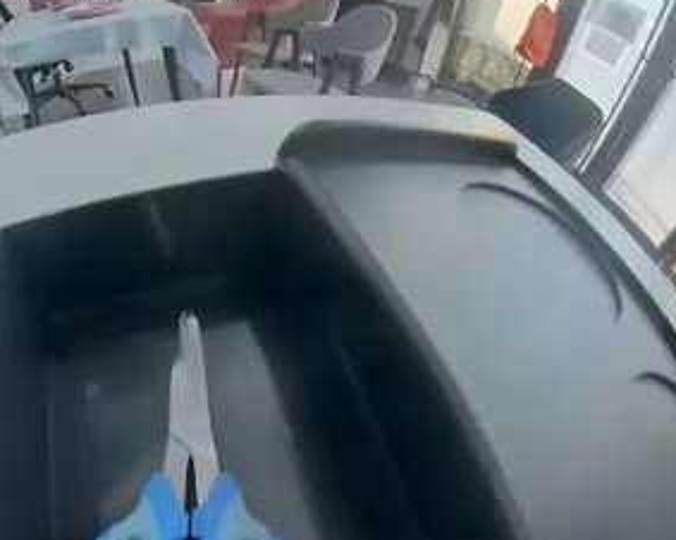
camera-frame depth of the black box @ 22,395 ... 9.7 centimeters
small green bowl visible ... no
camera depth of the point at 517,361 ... 11.3 centimeters
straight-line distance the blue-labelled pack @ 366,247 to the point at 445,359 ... blue-labelled pack not found
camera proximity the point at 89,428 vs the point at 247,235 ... the point at 89,428
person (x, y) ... not found
